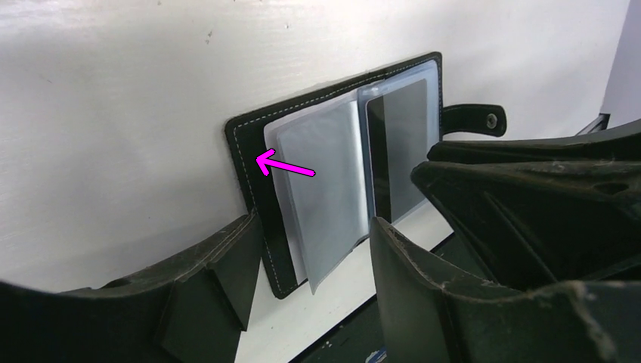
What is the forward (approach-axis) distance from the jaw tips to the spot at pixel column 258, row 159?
Approx. 20 mm
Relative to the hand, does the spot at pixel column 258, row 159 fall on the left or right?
Left
